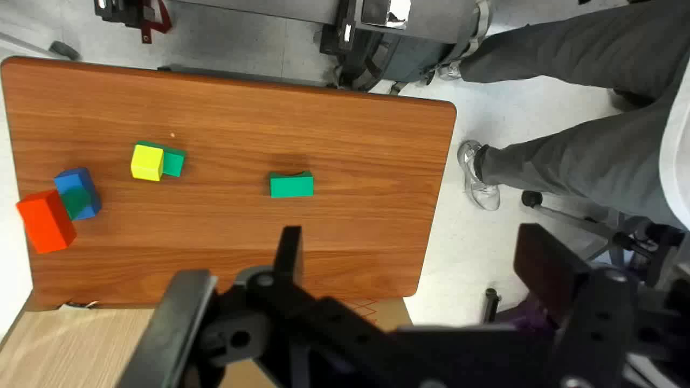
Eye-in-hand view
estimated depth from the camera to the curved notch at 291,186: 21.2 in
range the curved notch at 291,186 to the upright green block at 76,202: 10.2 in
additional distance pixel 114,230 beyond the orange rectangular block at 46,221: 5.6 in
